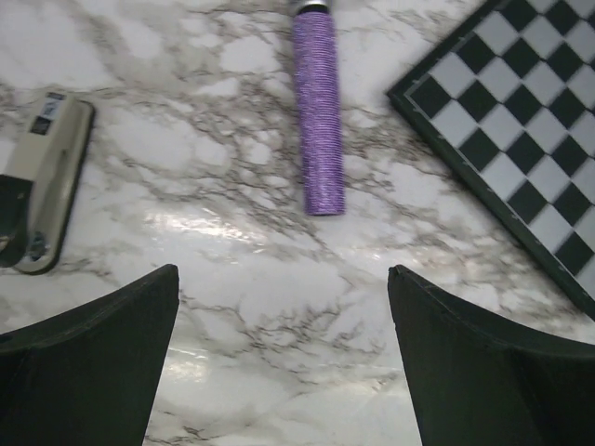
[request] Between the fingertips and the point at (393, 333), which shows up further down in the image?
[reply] The point at (393, 333) is further down in the image.
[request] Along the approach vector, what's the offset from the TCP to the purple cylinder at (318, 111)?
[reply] About 20.2 cm.
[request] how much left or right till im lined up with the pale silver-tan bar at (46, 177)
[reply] From here, 19.4 cm to the left.
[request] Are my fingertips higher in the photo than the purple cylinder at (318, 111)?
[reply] No.
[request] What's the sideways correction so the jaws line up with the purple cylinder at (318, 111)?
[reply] Should be 2.3 cm to the right.
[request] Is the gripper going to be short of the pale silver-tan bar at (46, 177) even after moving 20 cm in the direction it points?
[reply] no
